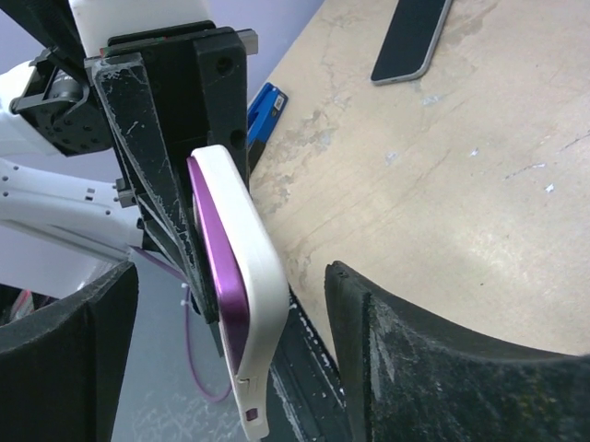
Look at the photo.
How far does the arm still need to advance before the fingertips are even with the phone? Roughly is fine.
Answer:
About 36 centimetres
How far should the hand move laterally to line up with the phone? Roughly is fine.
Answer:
Right 19 centimetres
